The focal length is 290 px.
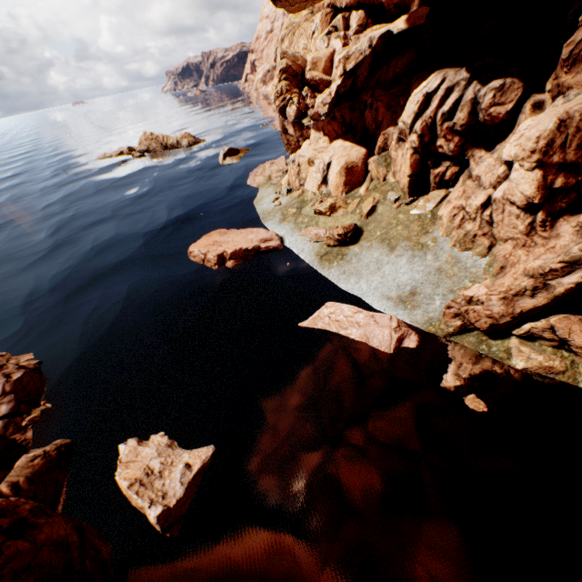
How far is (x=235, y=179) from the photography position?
26.4 meters

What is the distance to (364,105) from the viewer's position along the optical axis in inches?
671

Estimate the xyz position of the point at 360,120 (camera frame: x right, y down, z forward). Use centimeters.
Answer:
(408, -1000, 1706)

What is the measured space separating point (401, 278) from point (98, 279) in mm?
15885

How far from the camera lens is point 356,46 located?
37781mm

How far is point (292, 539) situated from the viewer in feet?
20.7

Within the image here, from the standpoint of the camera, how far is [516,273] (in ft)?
28.4

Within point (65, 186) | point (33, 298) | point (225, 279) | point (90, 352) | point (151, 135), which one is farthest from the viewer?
point (151, 135)

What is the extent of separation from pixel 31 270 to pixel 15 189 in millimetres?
29513

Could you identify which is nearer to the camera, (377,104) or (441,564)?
(441,564)

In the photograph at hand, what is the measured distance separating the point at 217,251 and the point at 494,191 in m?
12.1

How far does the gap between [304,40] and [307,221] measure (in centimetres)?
7202

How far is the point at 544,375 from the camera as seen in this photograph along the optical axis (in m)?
8.23

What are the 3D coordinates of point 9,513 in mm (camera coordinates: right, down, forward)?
(-5648, 4462, 5840)

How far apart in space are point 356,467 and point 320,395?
2.17 meters

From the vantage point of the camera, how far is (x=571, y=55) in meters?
7.40

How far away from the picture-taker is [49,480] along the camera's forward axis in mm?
7703

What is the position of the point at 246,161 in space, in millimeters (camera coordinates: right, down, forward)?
(-4627, -13596, 30531)

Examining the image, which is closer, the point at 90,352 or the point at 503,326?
the point at 503,326

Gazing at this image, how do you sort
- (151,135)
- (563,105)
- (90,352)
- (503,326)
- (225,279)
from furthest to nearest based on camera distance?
(151,135)
(225,279)
(90,352)
(503,326)
(563,105)

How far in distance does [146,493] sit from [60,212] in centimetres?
2958

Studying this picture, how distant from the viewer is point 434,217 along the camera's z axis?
11.8 metres
